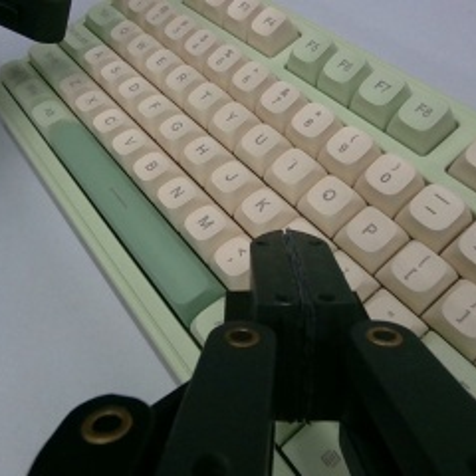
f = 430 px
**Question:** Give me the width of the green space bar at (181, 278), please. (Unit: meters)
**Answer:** Somewhere near 0.017 m.

